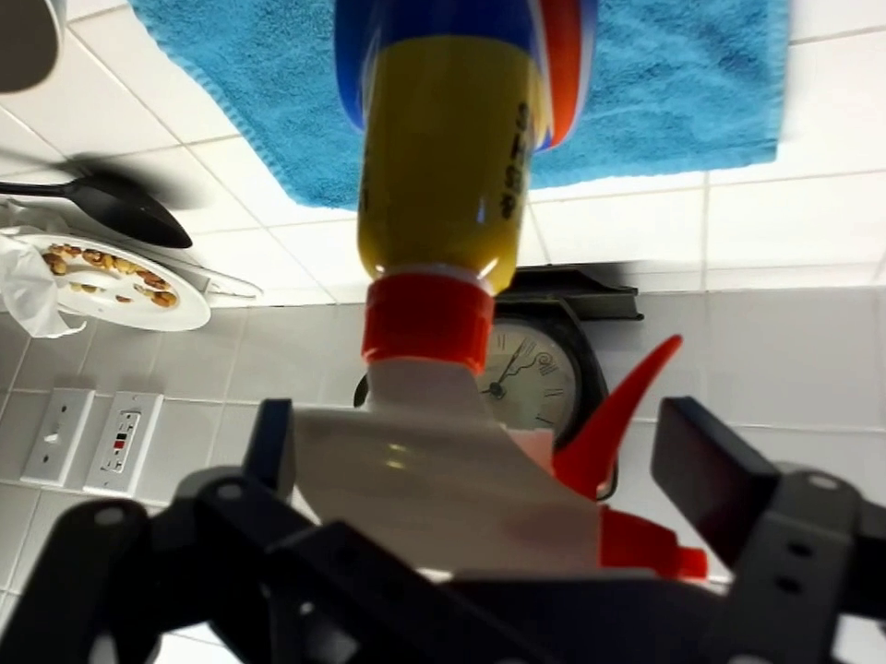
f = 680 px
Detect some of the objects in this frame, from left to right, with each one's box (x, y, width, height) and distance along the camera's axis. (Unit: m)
1. white plate: [19, 233, 191, 98], 0.735 m
2. white power outlet: [20, 388, 75, 99], 0.823 m
3. white power outlet: [83, 392, 80, 104], 0.770 m
4. blue towel: [131, 0, 657, 208], 0.358 m
5. black clock: [477, 267, 164, 184], 0.555 m

